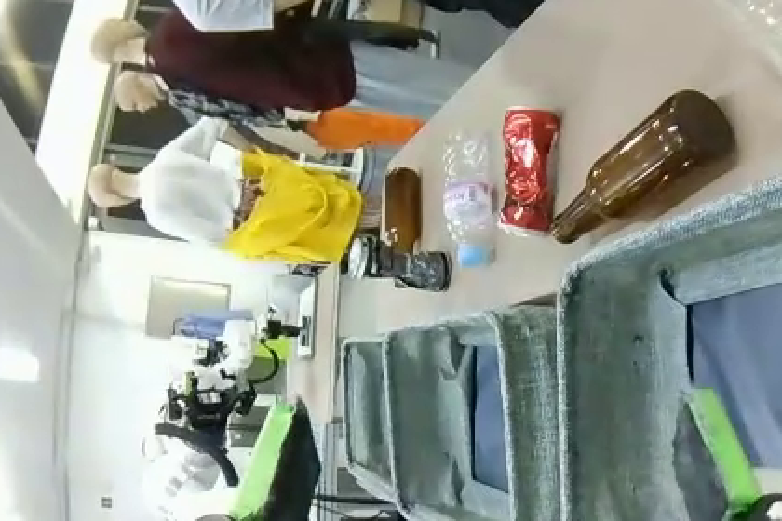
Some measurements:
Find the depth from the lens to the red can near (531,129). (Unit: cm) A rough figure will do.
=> It's roughly 65 centimeters from the lens.
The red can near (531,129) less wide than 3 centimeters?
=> No
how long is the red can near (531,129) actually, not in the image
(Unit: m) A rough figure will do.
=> close to 0.12 meters
